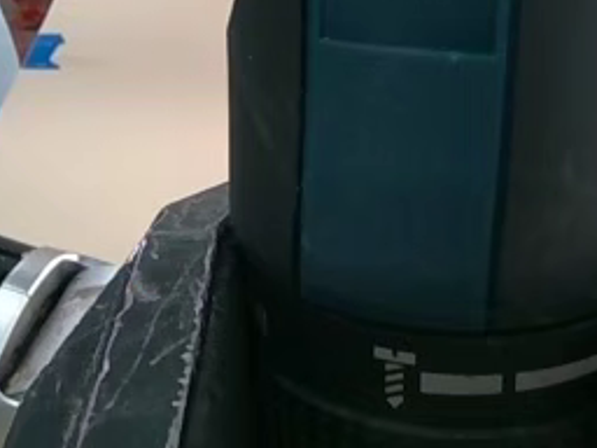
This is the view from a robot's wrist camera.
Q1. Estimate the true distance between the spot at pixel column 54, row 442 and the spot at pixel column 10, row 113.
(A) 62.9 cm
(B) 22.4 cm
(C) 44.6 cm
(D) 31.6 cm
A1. C

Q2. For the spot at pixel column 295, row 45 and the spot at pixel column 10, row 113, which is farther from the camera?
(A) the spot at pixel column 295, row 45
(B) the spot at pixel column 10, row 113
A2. B

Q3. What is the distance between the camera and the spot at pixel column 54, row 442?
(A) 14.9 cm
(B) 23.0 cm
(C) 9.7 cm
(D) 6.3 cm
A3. D

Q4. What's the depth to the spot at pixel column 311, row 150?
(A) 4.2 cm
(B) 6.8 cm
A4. B

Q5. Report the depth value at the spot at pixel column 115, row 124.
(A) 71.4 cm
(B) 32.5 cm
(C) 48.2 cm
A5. C

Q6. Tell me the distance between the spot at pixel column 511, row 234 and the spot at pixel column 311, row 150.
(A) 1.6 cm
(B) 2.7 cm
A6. A

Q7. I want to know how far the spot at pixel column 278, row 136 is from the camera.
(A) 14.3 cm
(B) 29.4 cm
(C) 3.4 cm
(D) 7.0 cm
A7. D

